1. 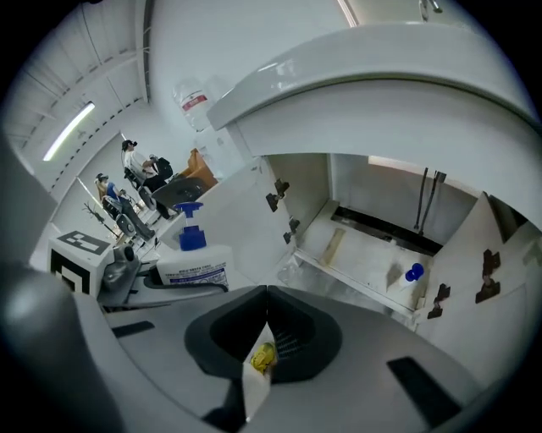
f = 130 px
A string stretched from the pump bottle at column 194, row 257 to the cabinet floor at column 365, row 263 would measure 21.6 inches.
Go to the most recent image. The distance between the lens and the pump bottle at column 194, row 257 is 4.6 inches.
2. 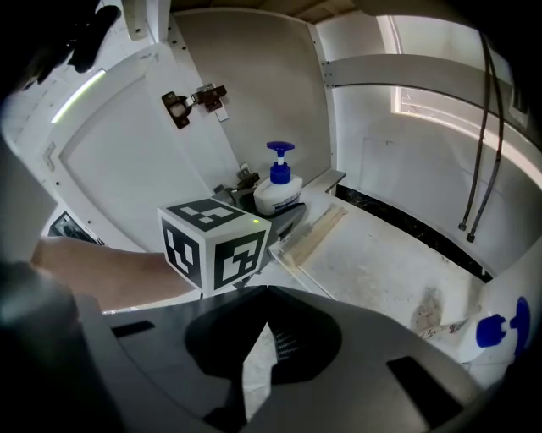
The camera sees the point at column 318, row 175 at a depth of 17.1 inches.
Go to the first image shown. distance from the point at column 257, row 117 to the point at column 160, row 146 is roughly 147.0 inches
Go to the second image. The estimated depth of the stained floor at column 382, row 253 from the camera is 7.9 inches.
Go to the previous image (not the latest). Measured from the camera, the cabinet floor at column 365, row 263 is 16.3 inches away.
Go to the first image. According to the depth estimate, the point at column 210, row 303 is 2.7 inches from the camera.
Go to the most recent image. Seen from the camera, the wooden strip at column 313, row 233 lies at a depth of 10.4 inches.
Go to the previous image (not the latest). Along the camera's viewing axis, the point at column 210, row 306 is 2.5 inches out.
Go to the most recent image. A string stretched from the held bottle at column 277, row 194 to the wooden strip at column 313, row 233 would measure 5.4 inches.
